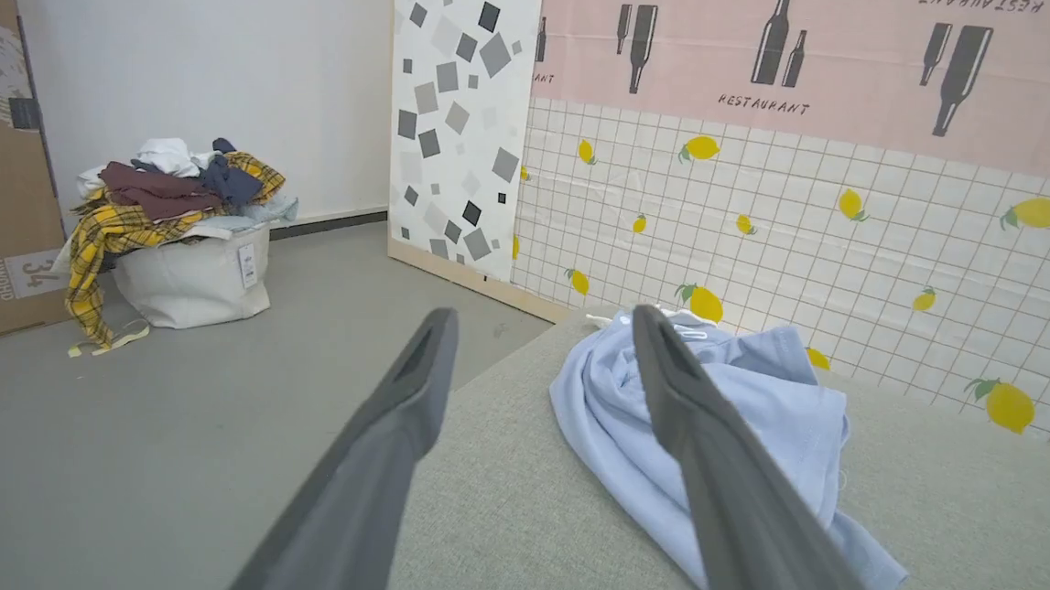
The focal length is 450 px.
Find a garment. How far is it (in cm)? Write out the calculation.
Pixel: (167, 194)
Edges: (153, 220), (163, 175)
Apparent size = sqrt((163 - 153)^2 + (220 - 175)^2) = 46 px
Physical size: about 10.3 cm
Distance = focal length * physical size / apparent size = 450 * 10.3 / 46 = 100.8 cm
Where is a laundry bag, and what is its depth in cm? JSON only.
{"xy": [191, 284], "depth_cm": 109.1}
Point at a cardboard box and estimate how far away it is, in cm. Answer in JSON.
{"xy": [25, 302], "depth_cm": 103.2}
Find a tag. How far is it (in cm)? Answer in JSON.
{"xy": [244, 249], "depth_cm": 113.0}
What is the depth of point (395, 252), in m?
1.659
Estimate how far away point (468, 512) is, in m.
0.303
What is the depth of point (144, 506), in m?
0.676
